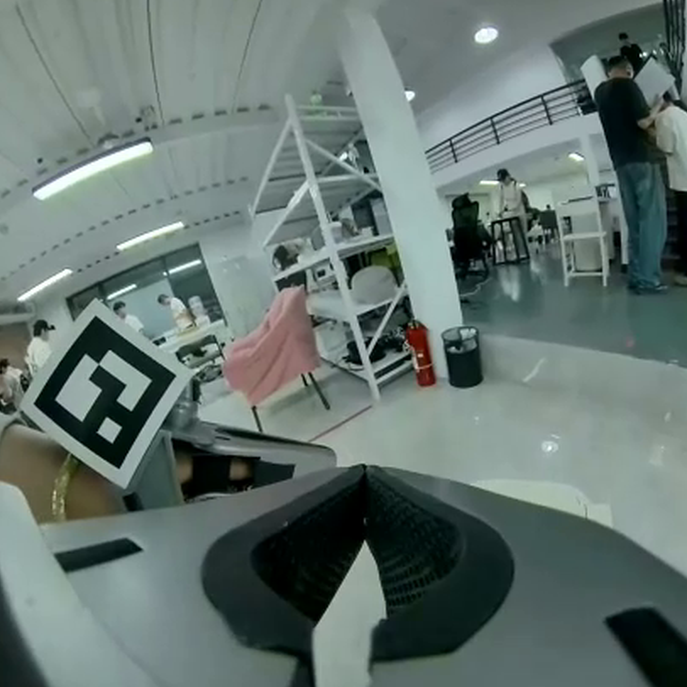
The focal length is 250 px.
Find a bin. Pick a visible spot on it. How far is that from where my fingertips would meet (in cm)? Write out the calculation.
Where the fingertips would meet: at (353, 466), depth ≈ 10.7 cm
Bin: at (461, 342), depth ≈ 153.1 cm
Forward = object depth − fingertip depth = 153.1 − 10.7 = 142.4 cm
Right of the fingertips ≈ 57.7 cm
Down from the fingertips ≈ -7.6 cm
Total distance = √(forward² + right² + down²) = √(142.4² + 57.7² + (-7.6)²) = 153.8 cm
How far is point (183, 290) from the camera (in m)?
4.59
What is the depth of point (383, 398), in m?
1.69
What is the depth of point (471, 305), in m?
2.10
